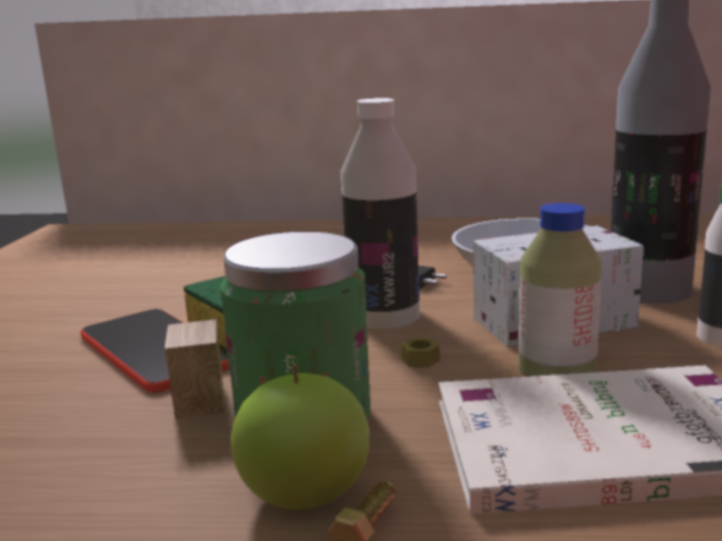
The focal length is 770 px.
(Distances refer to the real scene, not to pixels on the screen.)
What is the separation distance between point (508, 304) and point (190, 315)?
0.890 feet

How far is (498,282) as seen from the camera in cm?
60.2

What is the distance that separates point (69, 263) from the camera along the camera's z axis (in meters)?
0.892

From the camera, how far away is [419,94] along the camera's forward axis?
1047 millimetres

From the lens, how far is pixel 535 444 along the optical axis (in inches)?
17.09

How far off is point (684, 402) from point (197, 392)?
31.4 centimetres

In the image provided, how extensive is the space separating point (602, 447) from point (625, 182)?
12.24 inches

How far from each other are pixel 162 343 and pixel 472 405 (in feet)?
0.897

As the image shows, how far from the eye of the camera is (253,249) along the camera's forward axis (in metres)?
0.476

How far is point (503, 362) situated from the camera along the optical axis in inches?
22.69

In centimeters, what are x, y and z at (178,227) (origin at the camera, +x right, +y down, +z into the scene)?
(-24.3, -5.8, 103.6)

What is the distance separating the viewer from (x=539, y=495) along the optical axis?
399mm

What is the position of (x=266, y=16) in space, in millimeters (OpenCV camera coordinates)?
(-127, -340, 1039)

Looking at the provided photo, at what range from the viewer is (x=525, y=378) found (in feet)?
1.690

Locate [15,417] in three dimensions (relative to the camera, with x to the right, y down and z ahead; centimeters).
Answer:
(-23.5, 10.1, 53.4)

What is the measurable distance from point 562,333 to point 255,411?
0.765 ft

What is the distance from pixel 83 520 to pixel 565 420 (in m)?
0.278

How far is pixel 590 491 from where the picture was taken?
399mm
